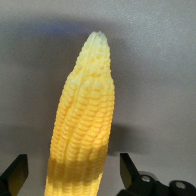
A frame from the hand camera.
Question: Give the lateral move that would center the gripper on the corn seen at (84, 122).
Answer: right 1.0 centimeters

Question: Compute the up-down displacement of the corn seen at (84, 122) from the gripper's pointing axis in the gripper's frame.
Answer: up 5.0 centimeters

